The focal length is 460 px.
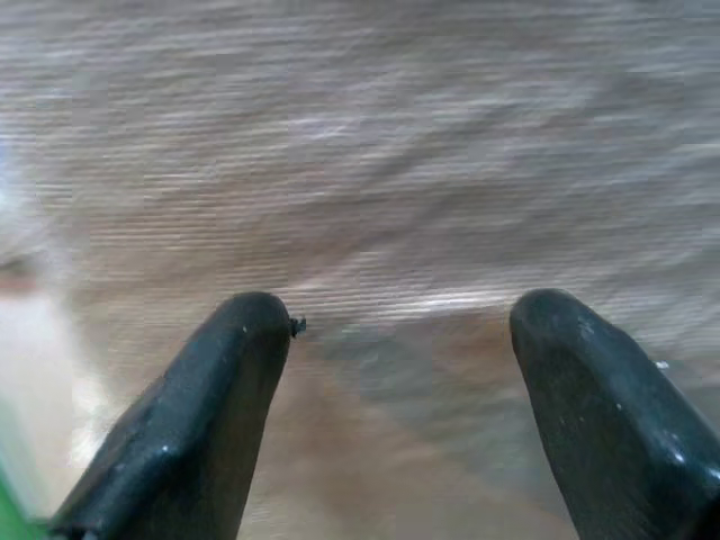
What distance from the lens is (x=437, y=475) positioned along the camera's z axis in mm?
135

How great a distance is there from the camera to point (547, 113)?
0.094 metres

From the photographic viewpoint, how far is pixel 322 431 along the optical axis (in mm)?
127

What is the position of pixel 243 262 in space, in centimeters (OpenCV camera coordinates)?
(-2.8, -0.2, 10.6)

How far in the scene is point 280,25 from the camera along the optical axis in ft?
0.275

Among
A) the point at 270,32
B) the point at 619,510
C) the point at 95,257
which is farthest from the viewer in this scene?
the point at 95,257

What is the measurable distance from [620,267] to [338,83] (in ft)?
0.262

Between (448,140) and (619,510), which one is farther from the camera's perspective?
(448,140)

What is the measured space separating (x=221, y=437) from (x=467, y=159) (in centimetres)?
7.1

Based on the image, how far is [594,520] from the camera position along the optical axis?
0.068 meters

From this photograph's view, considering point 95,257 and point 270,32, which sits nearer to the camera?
point 270,32

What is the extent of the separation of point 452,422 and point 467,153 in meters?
0.074

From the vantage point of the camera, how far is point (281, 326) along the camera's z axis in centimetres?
8.8

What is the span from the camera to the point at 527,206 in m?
0.103

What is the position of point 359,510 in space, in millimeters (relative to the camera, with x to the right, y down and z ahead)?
(-1, 75, 141)

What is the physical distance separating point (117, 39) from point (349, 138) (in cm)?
4.7

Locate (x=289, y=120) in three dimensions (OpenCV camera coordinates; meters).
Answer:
(-0.015, -0.030, 0.092)

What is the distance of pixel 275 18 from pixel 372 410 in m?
0.096

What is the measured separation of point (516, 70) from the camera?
0.294 ft

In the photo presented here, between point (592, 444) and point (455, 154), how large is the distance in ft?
0.196

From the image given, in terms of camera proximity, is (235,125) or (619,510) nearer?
(619,510)

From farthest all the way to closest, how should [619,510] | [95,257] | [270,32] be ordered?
[95,257], [270,32], [619,510]

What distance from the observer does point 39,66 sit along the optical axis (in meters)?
0.088
